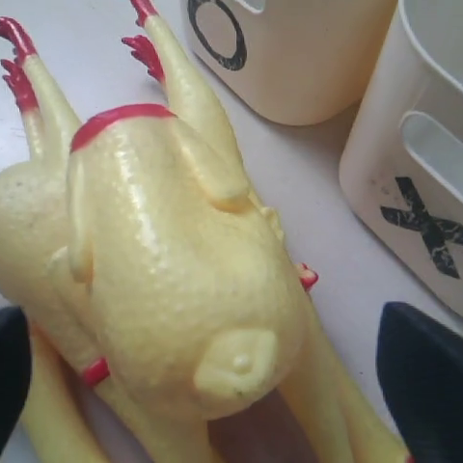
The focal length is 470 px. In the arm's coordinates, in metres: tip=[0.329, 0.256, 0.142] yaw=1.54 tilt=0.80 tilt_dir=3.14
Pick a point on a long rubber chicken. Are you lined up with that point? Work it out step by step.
Long rubber chicken: pixel (135, 243)
Where the gripper would land if lowered vertically: (203, 354)
Error right in the picture ≈ -0.024 m
Error up in the picture ≈ 0.036 m
Picture right, in the arm's axes = (cos(yaw), sin(yaw)) = (cos(1.54), sin(1.54)) = (0.031, 1.000)
Picture up, in the arm's axes = (-sin(yaw), cos(yaw)) = (-1.000, 0.031)
Move = error right · picture right + error up · picture up = -0.024 · (0.031, 1.000) + 0.036 · (-1.000, 0.031) = (-0.037, -0.023) m
New position = tip + move = (0.329, 0.256) + (-0.037, -0.023) = (0.292, 0.233) m
Distance to move = √((-0.037)² + (-0.023)²) = 0.044 m
Lined up (within 0.02 m)? 0.044 ≥ 0.02, so no
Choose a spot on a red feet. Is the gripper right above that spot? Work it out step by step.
Red feet: pixel (144, 50)
Where the gripper would land if lowered vertically: (203, 354)
Error right in the picture ≈ -0.045 m
Error up in the picture ≈ 0.224 m
Picture right, in the arm's axes = (cos(yaw), sin(yaw)) = (cos(1.54), sin(1.54)) = (0.031, 1.000)
Picture up, in the arm's axes = (-sin(yaw), cos(yaw)) = (-1.000, 0.031)
Move = error right · picture right + error up · picture up = -0.045 · (0.031, 1.000) + 0.224 · (-1.000, 0.031) = (-0.225, -0.038) m
New position = tip + move = (0.329, 0.256) + (-0.225, -0.038) = (0.104, 0.218) m
Distance to move = √((-0.225)² + (-0.038)²) = 0.228 m
Lined up (within 0.02 m)? 0.228 ≥ 0.02, so no
